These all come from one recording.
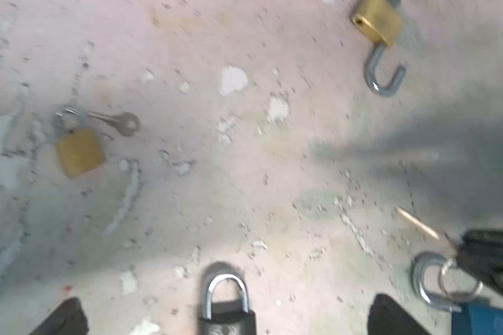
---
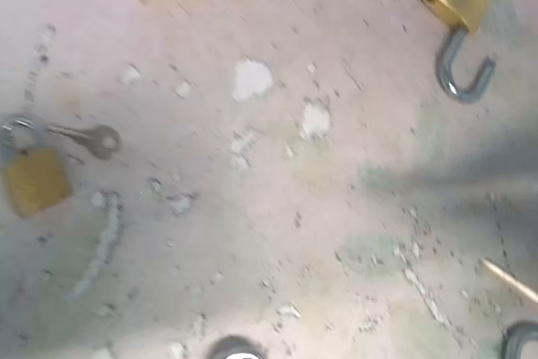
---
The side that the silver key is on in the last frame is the left.
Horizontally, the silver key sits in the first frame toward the left.
